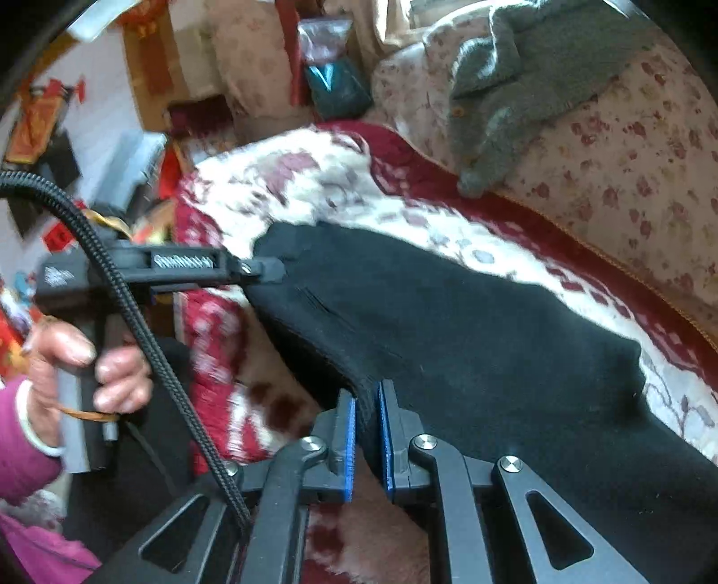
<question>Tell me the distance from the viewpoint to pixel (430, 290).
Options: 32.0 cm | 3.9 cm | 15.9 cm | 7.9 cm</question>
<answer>15.9 cm</answer>
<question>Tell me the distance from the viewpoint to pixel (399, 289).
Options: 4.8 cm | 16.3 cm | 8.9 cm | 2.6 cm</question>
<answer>16.3 cm</answer>
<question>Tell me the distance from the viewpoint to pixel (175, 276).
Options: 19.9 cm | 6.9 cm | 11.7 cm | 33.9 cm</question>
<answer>11.7 cm</answer>
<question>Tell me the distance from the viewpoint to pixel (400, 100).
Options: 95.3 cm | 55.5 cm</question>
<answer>55.5 cm</answer>
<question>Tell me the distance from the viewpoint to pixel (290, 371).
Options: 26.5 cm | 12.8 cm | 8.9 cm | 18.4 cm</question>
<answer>18.4 cm</answer>
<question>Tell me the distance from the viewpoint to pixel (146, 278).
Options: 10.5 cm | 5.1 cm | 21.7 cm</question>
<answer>10.5 cm</answer>
